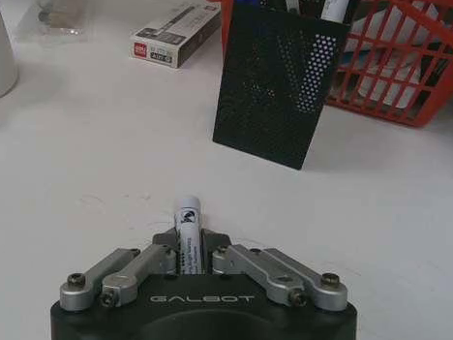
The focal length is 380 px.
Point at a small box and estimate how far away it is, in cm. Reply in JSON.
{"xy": [175, 34], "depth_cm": 40.7}
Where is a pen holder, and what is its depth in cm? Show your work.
Position in the image: (276, 78)
Edges: (226, 49), (329, 83)
Size in pixels = √((329 - 226)² + (83 - 49)²) = 108 px
Physical size ≈ 6.9 cm
Depth = focal length · physical size / size in pixels = 380 · 6.9 / 108 = 24.3 cm
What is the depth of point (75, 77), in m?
0.37
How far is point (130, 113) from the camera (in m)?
0.33
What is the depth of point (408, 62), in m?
0.31
